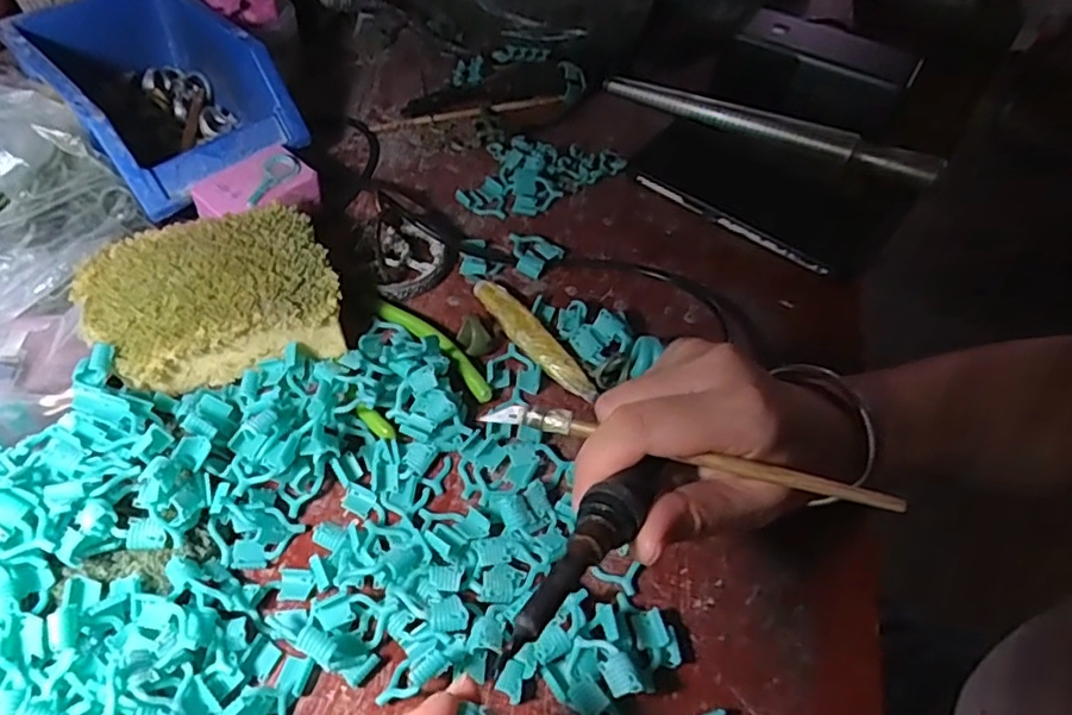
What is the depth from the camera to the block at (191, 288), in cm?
37.8
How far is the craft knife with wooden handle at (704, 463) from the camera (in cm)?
26.6
